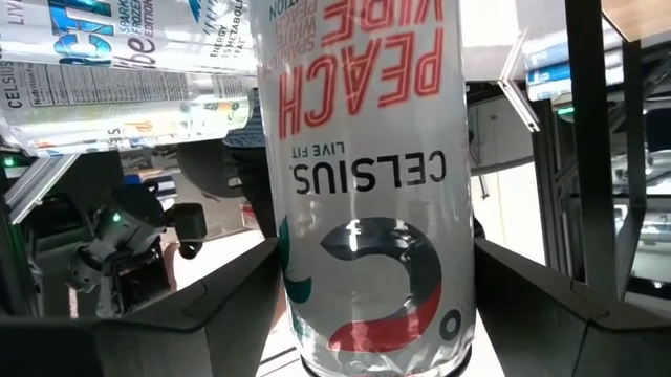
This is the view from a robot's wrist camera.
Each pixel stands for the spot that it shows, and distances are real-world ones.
Straight-line distance, the spot at pixel (512, 275) to the spot at pixel (569, 238)?

Around 74.4cm, point to point.

Tell me the distance between the camera and the spot at pixel (569, 238).

Roughly 68.2cm from the viewpoint.

Please verify whether the lens is less than 11cm from the spot at pixel (154, 120).

No

How far is the spot at pixel (337, 214) from me, looking through this camera?

Somewhere near 7.9cm.

i need the depth for the spot at pixel (165, 304)

6.3cm or so.

What's the camera-distance offset of the spot at pixel (189, 96) beyond the spot at pixel (323, 112)?

17.2cm behind.

Tell me how far into the scene the spot at pixel (512, 275) sits, measured from the camera.

The camera is 7.9cm from the spot at pixel (512, 275).

Please estimate how far the spot at pixel (165, 304) lies from the spot at pixel (337, 214).

Somewhere around 3.9cm.

